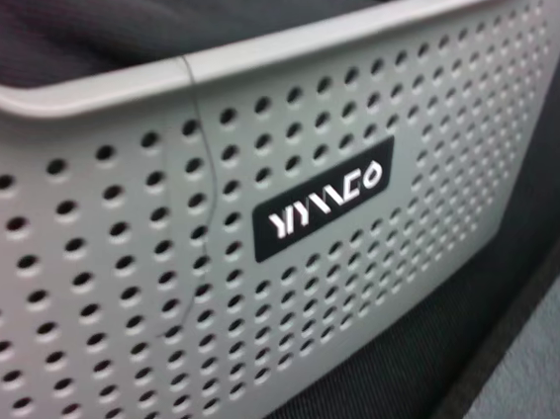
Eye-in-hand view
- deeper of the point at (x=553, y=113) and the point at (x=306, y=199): point at (x=553, y=113)
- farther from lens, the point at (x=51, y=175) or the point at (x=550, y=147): point at (x=550, y=147)
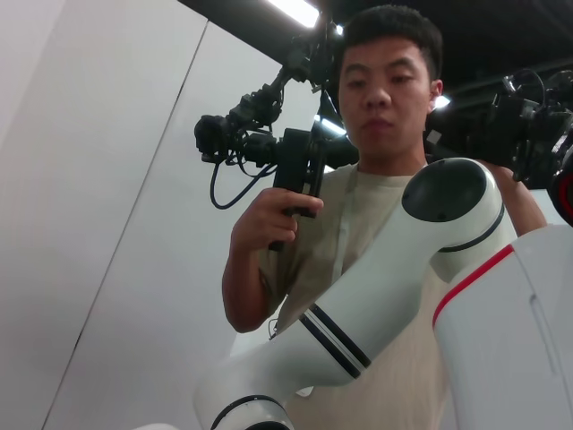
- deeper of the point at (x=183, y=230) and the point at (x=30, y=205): point at (x=183, y=230)
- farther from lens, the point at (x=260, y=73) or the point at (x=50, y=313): point at (x=260, y=73)
